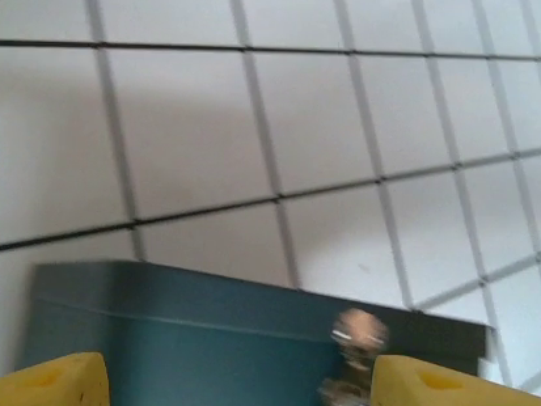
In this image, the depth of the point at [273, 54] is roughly 0.351 m.
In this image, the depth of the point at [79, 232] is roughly 0.254 m.
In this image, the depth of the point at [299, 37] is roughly 0.368 m.
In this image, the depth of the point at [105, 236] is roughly 0.262 m.
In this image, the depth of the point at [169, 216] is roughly 0.286 m.
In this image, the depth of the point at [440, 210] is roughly 0.434 m.
